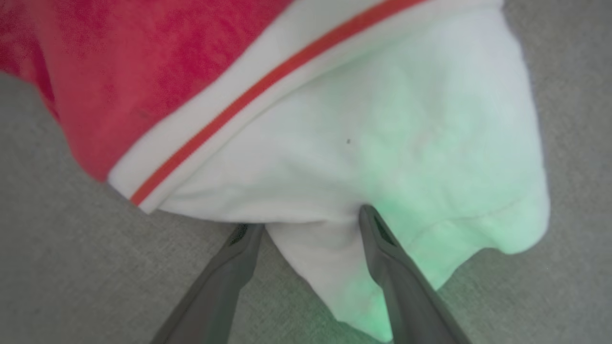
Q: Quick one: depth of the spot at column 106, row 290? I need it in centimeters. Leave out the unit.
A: 10.2
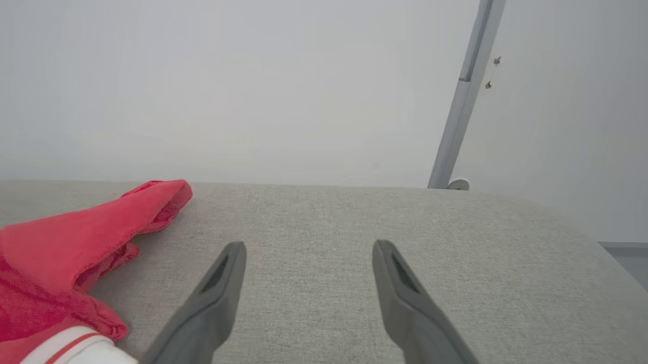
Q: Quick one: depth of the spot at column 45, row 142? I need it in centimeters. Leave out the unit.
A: 46.6
